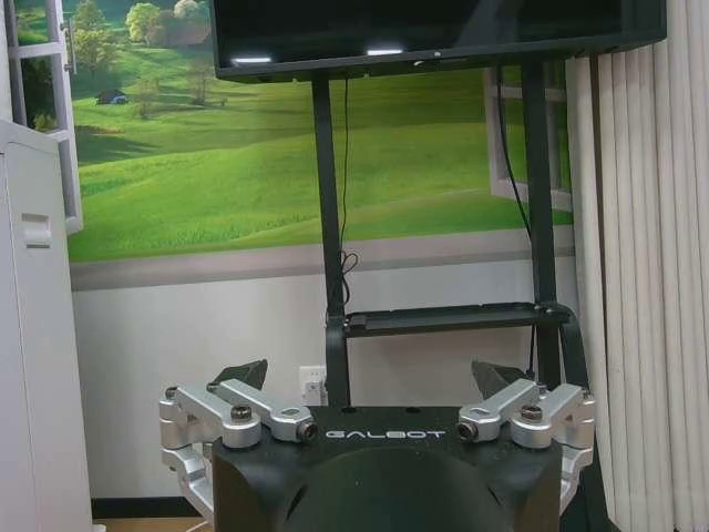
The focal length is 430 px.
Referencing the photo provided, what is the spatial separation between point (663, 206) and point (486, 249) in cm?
41.1

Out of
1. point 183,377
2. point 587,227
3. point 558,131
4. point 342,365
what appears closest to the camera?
point 342,365

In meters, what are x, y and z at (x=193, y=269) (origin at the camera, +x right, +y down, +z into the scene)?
(-0.445, 0.001, 1.246)

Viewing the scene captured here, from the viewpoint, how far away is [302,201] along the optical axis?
121.3 cm

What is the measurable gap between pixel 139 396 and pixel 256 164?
76.5 cm

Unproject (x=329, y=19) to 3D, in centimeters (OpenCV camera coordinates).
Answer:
(-4.0, -54.0, 92.9)

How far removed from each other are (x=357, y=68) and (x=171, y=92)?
0.596 m

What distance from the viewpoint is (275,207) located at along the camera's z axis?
122.0 cm

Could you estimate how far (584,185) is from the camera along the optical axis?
3.372 ft

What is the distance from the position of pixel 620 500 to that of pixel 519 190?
80.5 cm

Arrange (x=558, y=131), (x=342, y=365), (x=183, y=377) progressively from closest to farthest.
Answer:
(x=342, y=365)
(x=558, y=131)
(x=183, y=377)

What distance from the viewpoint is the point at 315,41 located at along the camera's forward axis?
93.3 centimetres

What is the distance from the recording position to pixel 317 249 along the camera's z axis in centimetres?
121.2

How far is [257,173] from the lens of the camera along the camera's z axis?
1219mm

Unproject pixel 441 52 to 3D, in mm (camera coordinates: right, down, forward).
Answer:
(200, -465, 923)

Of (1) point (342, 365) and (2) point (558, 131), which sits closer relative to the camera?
(1) point (342, 365)

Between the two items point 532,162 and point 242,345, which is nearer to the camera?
point 532,162

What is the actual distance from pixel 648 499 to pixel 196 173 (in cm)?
142.3

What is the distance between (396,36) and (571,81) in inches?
18.34

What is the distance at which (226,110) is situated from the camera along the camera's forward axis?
3.993ft

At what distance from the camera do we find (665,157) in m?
0.999

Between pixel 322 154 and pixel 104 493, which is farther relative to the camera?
pixel 104 493

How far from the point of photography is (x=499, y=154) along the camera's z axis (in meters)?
1.167
